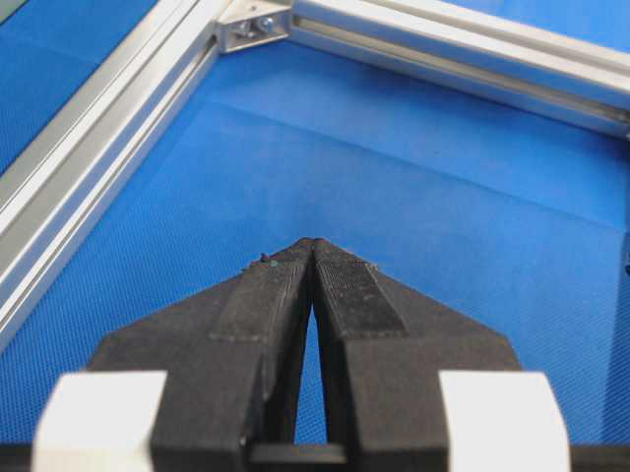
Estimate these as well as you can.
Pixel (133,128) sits 0.28 m from the camera.
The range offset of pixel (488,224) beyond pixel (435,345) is 0.20 m.
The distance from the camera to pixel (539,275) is 0.27 m.
